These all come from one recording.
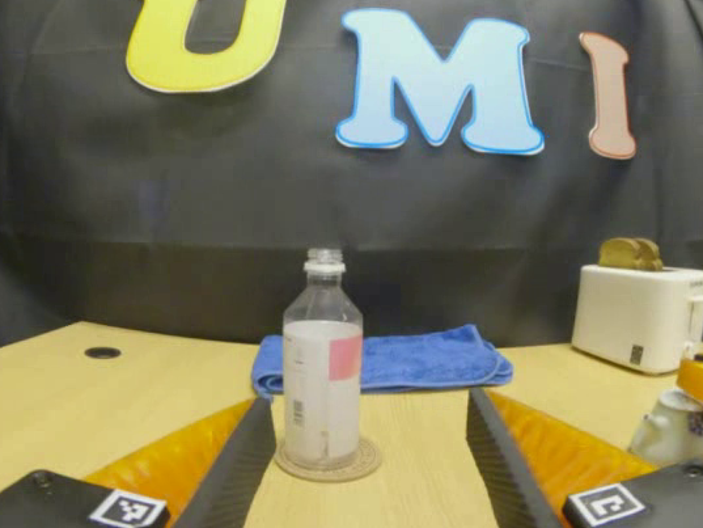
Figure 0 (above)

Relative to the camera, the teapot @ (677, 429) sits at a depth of 0.232 meters.
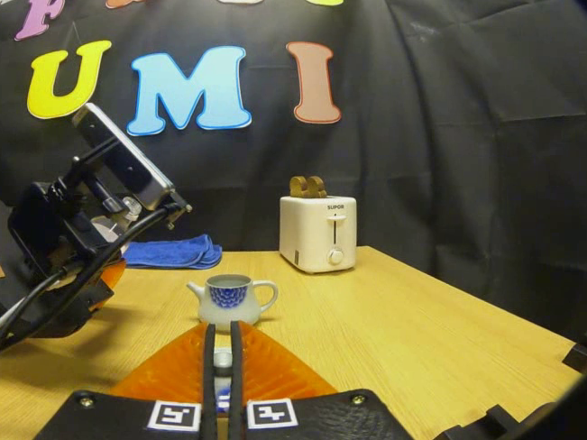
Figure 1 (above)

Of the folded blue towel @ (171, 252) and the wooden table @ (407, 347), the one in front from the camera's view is the wooden table.
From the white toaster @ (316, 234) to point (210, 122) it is 0.441 meters.
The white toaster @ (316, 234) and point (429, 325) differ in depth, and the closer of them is point (429, 325).
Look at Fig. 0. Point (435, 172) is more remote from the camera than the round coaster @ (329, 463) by 0.364 meters.
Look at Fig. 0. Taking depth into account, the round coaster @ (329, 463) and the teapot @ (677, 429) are 0.282 meters apart.
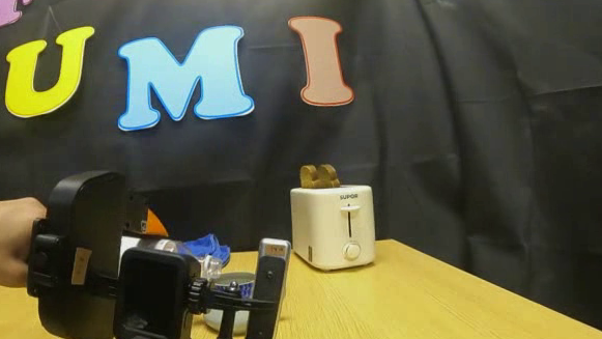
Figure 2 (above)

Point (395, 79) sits 0.894 meters from the camera.
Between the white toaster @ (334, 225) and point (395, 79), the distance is 0.556 meters.
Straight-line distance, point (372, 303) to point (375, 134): 0.574 meters.
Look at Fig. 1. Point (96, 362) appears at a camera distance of 0.207 meters.
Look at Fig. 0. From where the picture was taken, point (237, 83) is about 0.636 meters away.
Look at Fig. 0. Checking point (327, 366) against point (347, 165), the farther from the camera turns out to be point (347, 165).
